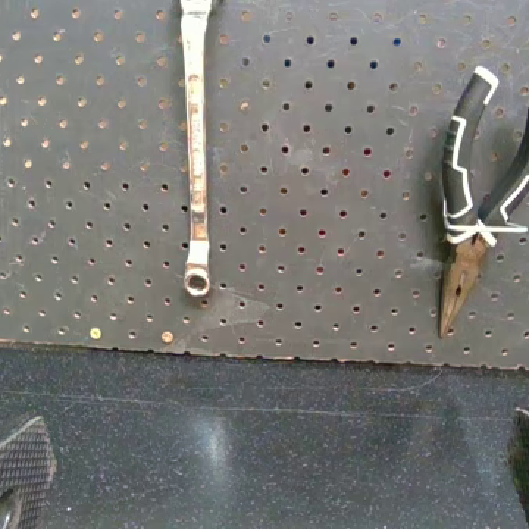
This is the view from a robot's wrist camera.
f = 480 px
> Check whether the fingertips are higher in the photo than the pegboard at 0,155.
No.
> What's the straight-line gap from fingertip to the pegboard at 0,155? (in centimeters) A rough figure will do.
About 30cm.
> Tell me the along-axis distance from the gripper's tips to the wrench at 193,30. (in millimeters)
About 237mm.
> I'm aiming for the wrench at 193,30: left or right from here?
Left.
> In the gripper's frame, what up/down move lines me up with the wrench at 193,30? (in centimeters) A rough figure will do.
Up: 7cm.
